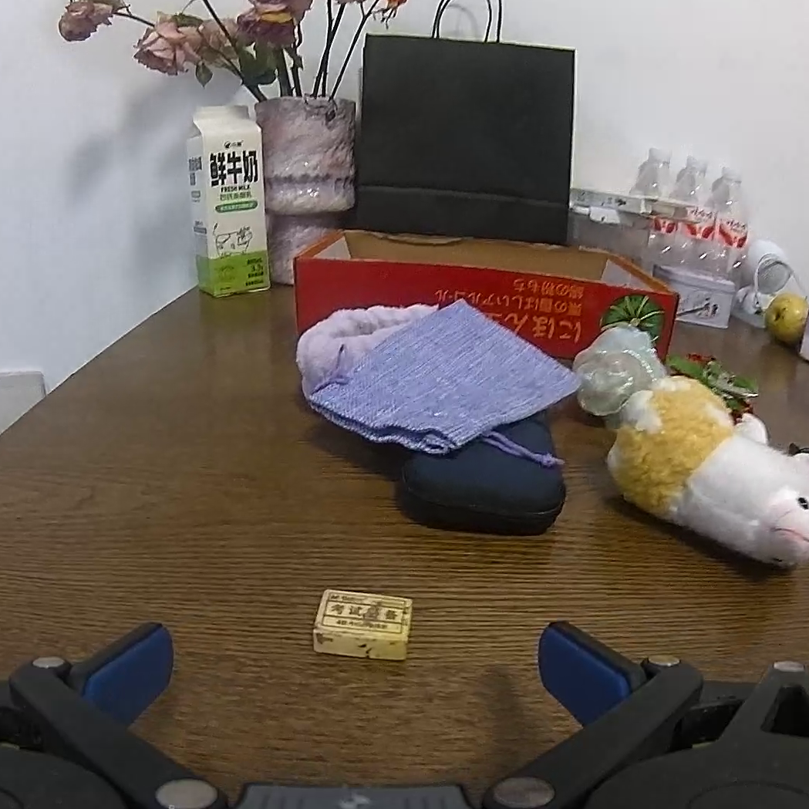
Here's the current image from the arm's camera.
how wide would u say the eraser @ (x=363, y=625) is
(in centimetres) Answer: 3.1
